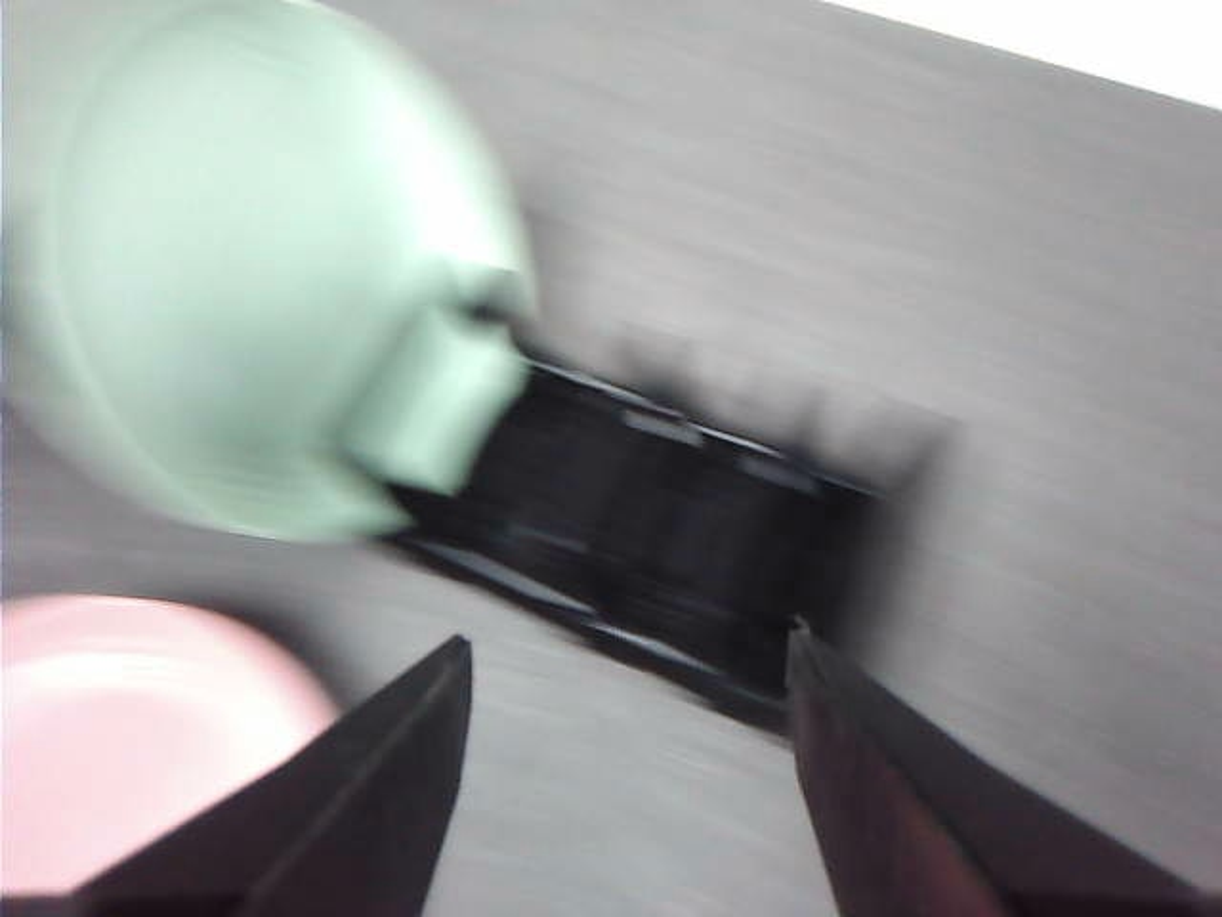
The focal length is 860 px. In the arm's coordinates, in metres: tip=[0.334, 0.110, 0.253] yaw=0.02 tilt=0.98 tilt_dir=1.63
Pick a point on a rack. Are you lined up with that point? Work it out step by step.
Rack: at (671, 518)
Going straight down, the gripper lands at: (653, 899)
Error right in the image ≈ 0.010 m
Error up in the image ≈ 0.141 m
Image right, in the arm's axes = (cos(yaw), sin(yaw)) = (cos(0.02), sin(0.02)) = (1.000, 0.020)
Image up, in the arm's axes = (-sin(yaw), cos(yaw)) = (-0.020, 1.000)
Move = error right · image right + error up · image up = 0.010 · (1.000, 0.020) + 0.141 · (-0.020, 1.000) = (0.007, 0.141) m
Goal = tip + move = (0.334, 0.110) + (0.007, 0.141) = (0.341, 0.251) m
Distance to move = √(0.007² + 0.141²) = 0.141 m
Lined up (within 0.02 m)? 0.141 ≥ 0.02, so no
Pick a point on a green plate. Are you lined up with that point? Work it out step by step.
Green plate: at (228, 268)
Going straight down, the gripper lands at: (653, 899)
Error right in the image ≈ -0.159 m
Error up in the image ≈ 0.201 m
Image right, in the arm's axes = (cos(yaw), sin(yaw)) = (cos(0.02), sin(0.02)) = (1.000, 0.020)
Image up, in the arm's axes = (-sin(yaw), cos(yaw)) = (-0.020, 1.000)
Move = error right · image right + error up · image up = -0.159 · (1.000, 0.020) + 0.201 · (-0.020, 1.000) = (-0.163, 0.198) m
Goal = tip + move = (0.334, 0.110) + (-0.163, 0.198) = (0.171, 0.308) m
Distance to move = √((-0.163)² + 0.198²) = 0.256 m
Lined up (within 0.02 m)? 0.256 ≥ 0.02, so no
